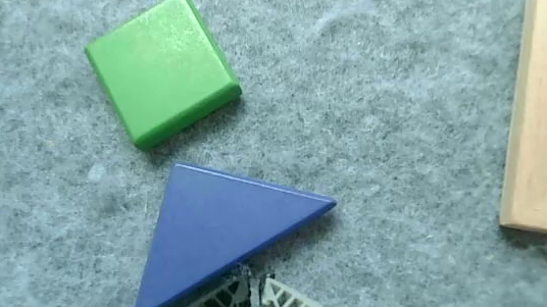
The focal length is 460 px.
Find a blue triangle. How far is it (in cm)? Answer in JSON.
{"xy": [226, 232], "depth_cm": 12.7}
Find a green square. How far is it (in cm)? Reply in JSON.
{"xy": [164, 68], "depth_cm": 13.4}
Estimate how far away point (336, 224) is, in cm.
13.4
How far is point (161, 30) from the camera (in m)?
0.136
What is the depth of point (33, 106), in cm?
14.6
